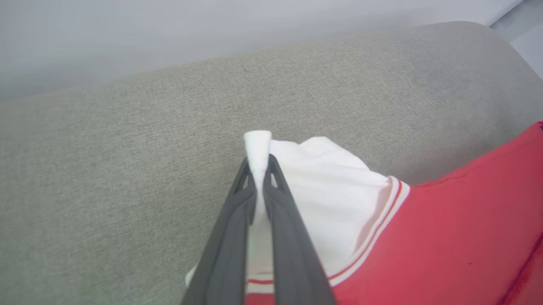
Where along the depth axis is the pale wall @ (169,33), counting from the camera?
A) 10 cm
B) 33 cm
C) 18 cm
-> B
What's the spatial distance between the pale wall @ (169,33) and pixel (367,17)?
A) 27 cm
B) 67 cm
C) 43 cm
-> C
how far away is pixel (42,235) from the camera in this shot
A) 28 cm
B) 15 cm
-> B
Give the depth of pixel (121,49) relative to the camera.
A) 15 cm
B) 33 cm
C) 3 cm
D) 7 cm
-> B
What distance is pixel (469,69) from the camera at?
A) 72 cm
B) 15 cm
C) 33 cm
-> C
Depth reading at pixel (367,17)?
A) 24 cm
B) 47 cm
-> B
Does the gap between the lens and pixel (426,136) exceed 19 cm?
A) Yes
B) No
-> A
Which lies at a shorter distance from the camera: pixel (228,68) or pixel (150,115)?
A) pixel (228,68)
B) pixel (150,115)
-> B
